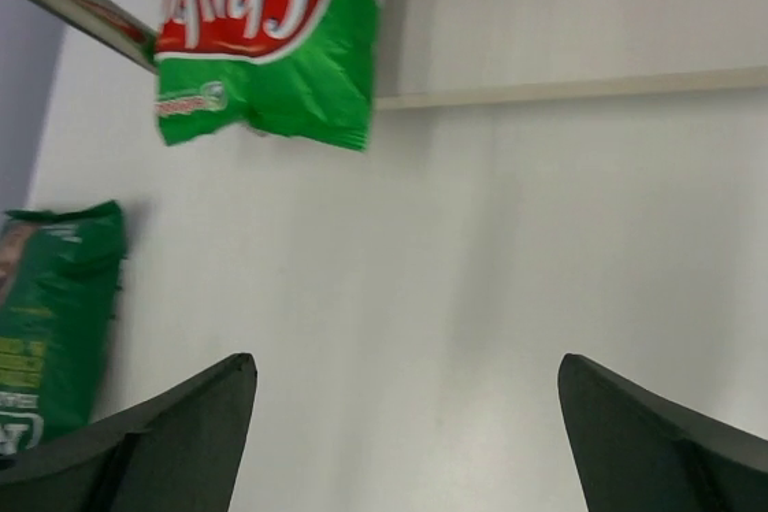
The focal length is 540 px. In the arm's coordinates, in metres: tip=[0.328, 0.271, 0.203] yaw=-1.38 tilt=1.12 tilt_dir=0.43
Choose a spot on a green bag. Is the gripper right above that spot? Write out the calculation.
Green bag: pixel (39, 338)
Spot straight below the gripper: (549, 384)
Error right in the image ~ -0.404 m
Error up in the image ~ 0.042 m
Image right, in the arm's axes = (cos(yaw), sin(yaw)) = (cos(-1.38), sin(-1.38)) = (0.190, -0.982)
Image up, in the arm's axes = (-sin(yaw), cos(yaw)) = (0.982, 0.190)
Move = error right * image right + error up * image up = -0.404 * (0.190, -0.982) + 0.042 * (0.982, 0.190) = (-0.036, 0.405) m
Goal = tip + move = (0.328, 0.271) + (-0.036, 0.405) = (0.292, 0.676) m
Length of the move = sqrt((-0.036)**2 + 0.405**2) = 0.407 m
Lined up (within 0.02 m)? 0.407 >= 0.02, so no
